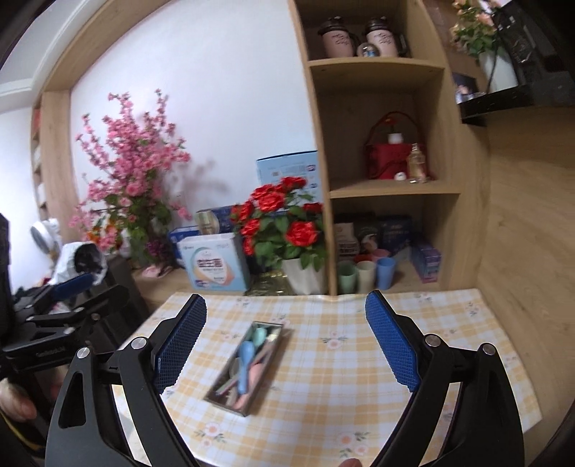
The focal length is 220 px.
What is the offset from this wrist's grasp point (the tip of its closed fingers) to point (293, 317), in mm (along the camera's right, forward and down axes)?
(29, 536, 209)

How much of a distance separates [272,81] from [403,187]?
2.428 feet

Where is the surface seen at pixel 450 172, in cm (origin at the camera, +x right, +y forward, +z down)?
(52.5, 53.4, -20.9)

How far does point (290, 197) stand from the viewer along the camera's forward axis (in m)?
0.626

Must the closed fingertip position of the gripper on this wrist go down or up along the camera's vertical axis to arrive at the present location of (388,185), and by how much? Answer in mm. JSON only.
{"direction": "up", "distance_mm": 194}

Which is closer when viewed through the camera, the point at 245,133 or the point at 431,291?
the point at 431,291

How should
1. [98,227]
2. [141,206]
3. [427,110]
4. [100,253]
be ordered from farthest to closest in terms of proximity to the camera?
[98,227] → [141,206] → [100,253] → [427,110]

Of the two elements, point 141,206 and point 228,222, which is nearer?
point 228,222

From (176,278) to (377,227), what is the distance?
3.339 feet

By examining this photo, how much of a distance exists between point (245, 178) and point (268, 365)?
824 mm

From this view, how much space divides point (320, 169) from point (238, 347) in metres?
0.516

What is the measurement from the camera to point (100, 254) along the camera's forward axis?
28.04 inches

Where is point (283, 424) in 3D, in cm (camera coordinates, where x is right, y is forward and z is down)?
(-0.1, 32.8, 37.2)

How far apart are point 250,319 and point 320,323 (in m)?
0.225

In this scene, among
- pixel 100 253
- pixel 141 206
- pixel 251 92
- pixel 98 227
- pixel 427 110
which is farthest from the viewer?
pixel 98 227

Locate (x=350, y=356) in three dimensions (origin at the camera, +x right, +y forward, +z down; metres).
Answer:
(0.164, 0.478, 0.291)

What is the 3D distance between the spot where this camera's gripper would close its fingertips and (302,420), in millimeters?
388

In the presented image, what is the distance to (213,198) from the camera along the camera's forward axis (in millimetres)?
1108

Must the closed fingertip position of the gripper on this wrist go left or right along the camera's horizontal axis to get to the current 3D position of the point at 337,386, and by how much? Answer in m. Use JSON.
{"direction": "right", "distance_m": 0.118}

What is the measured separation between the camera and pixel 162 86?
91.6 centimetres

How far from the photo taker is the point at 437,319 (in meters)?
0.506

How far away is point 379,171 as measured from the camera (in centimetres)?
73.3

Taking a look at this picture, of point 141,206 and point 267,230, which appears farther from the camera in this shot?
point 141,206

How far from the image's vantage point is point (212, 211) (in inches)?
36.45

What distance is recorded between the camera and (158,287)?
1.023m

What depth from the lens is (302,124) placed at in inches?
34.45

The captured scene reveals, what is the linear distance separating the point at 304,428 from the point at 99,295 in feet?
1.382
